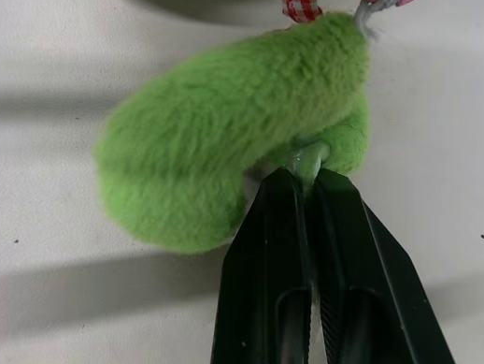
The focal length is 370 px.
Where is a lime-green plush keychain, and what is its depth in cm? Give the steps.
Position in the image: (223, 155)
Endpoints: (106, 207), (368, 60)
Span in the image = sqrt((368 - 106)^2 + (207 - 60)^2) = 300 px
True span: about 6.2 cm
Distance from the camera = focal length * true span / span in the image = 370 * 6.2 / 300 = 7.6 cm
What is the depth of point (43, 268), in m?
0.09
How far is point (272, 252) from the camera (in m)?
0.06
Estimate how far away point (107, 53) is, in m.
0.10
